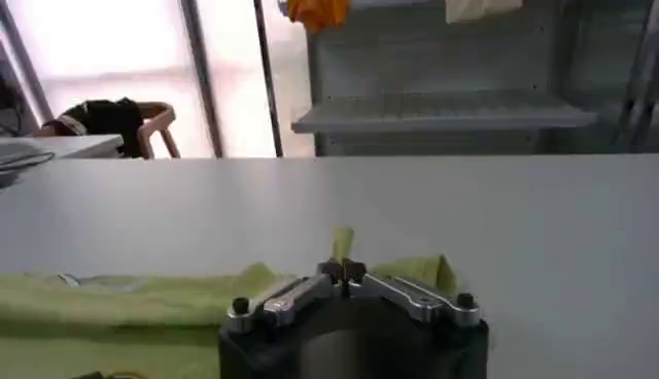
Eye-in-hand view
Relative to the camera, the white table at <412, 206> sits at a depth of 0.40 metres.
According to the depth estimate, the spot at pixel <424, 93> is 1.36 metres from the camera.
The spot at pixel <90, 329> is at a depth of 0.25 metres.
